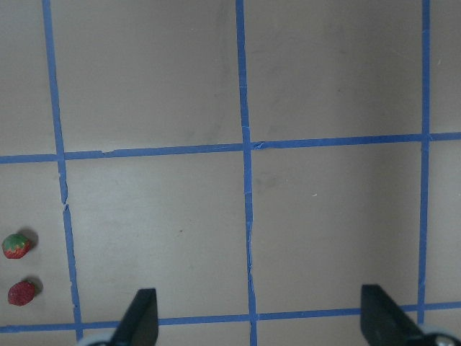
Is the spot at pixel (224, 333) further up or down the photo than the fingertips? Down.
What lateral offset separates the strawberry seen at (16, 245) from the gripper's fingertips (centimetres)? Left 29.3 cm.
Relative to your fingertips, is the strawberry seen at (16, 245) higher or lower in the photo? Higher.
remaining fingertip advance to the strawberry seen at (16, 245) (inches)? Roughly 10.4 in.
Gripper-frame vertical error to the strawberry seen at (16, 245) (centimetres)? Down 6.3 cm.
